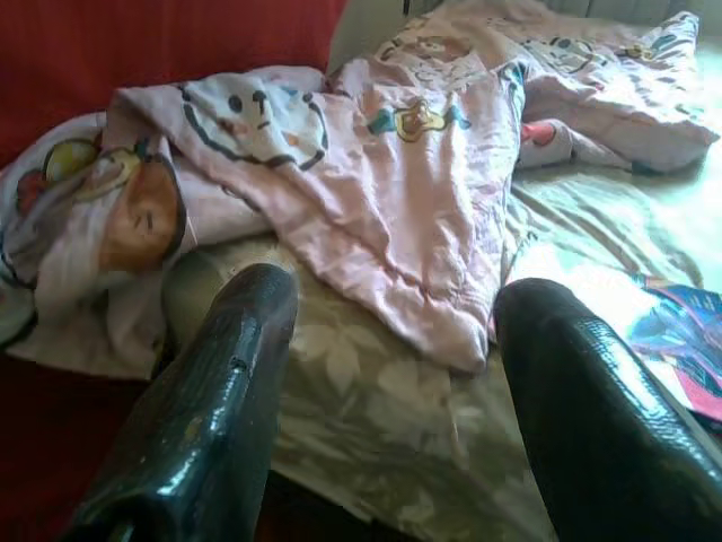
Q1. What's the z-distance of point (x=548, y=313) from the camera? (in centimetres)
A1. 7.9 cm

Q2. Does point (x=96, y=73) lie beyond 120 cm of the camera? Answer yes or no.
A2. no

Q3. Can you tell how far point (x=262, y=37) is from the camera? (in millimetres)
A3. 662 mm

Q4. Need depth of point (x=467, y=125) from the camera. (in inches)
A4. 22.0 in

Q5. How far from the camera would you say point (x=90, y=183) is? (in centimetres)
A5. 43.5 cm

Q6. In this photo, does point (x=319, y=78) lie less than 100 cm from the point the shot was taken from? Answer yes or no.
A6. yes

